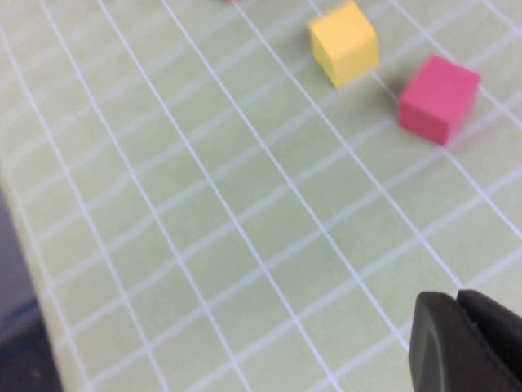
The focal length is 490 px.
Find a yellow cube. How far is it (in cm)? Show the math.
Position in the image: (344, 42)
Edge pixels: (315, 60), (374, 28)
Size in pixels = √((374 - 315)² + (60 - 28)²) = 67 px
Actual size ≈ 4.9 cm
Depth = focal length · actual size / size in pixels = 490 · 4.9 / 67 = 35.8 cm
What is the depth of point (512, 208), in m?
0.30
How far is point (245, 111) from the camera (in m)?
0.37
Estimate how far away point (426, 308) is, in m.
0.10
